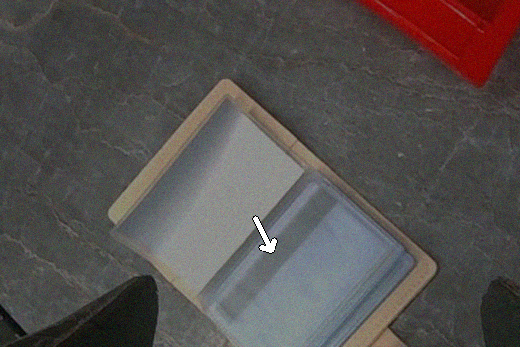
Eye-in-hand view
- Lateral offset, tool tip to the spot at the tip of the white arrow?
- left by 1.0 in
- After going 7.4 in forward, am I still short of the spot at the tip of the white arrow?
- nope
